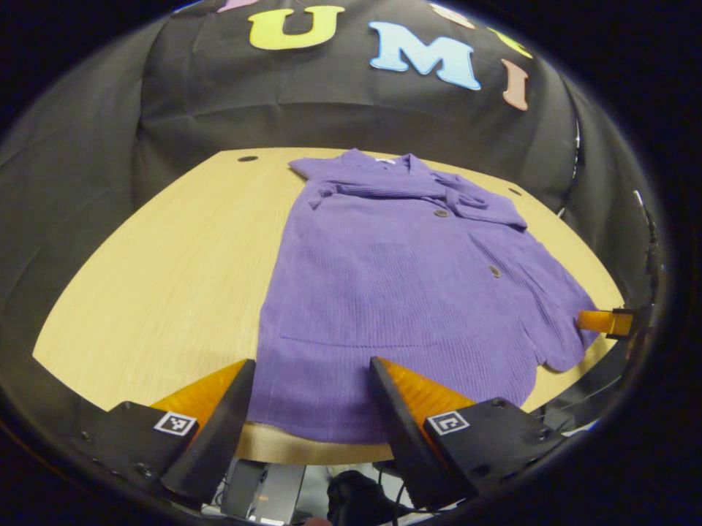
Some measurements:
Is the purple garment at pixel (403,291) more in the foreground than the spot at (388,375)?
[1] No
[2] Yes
[1]
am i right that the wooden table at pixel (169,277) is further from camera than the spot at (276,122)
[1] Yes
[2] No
[2]
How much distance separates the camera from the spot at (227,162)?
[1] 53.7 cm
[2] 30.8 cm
[1]
